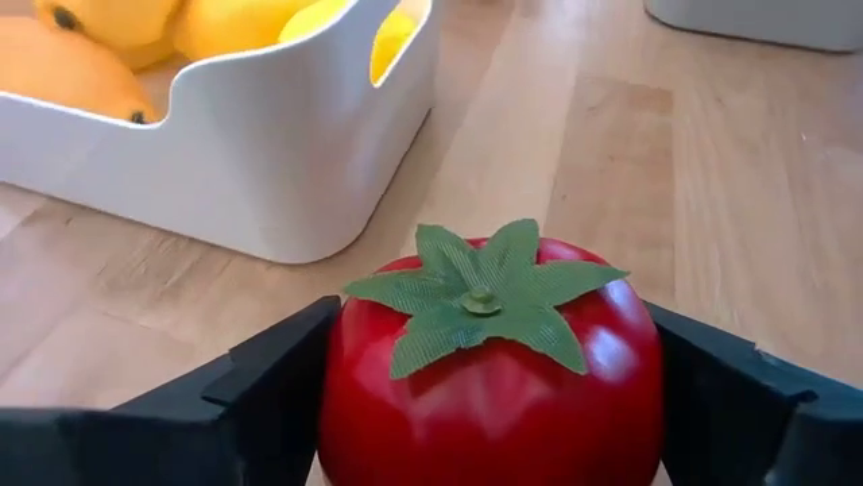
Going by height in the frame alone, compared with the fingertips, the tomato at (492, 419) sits lower.
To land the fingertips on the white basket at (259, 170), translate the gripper 5.6 cm to the left, 3.5 cm up and 1.8 cm forward.
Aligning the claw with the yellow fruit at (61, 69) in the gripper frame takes 13.1 cm to the left and 6.2 cm up.
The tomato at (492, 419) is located 4.9 cm from the end effector's fingertips.
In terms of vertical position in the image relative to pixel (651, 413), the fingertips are further up.
